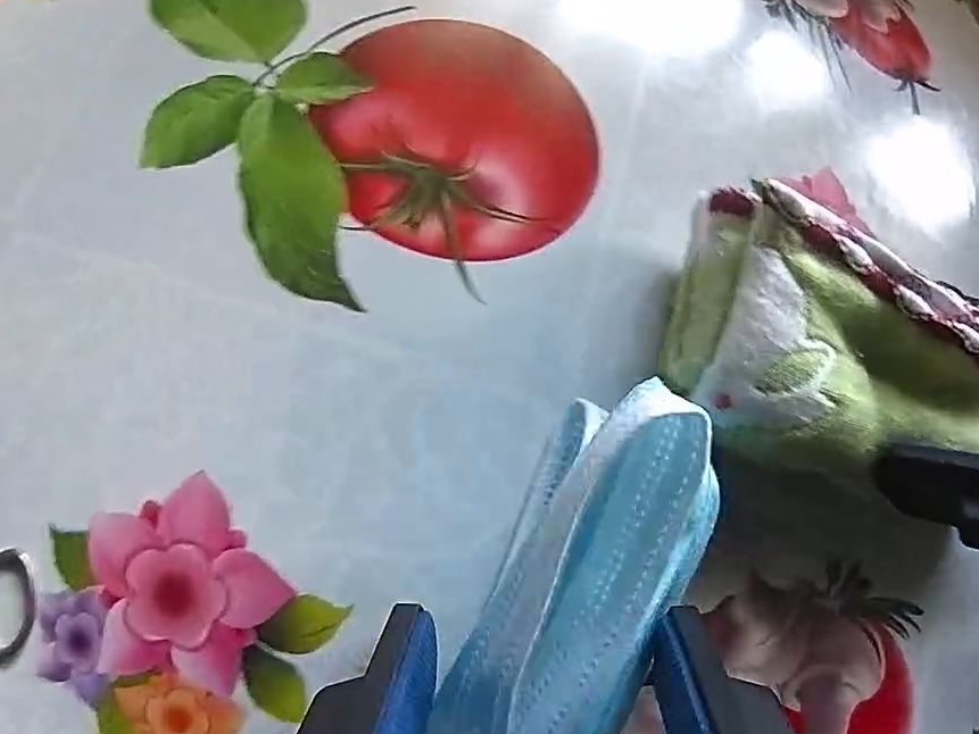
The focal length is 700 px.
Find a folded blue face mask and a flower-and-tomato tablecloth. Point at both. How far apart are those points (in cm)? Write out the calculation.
Folded blue face mask: pixel (582, 595), depth ≈ 11.0 cm
Flower-and-tomato tablecloth: pixel (204, 323), depth ≈ 12.3 cm
Offset across the image ≈ 8.6 cm
Depth offset = 12.3 - 11.0 = 1.3 cm
Total distance = sqrt(offset across the image^2 + depth offset^2) = sqrt(8.6^2 + 1.3^2) = 8.7 cm
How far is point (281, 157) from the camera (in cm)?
13.2
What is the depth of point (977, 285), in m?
0.203
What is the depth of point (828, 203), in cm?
18.2
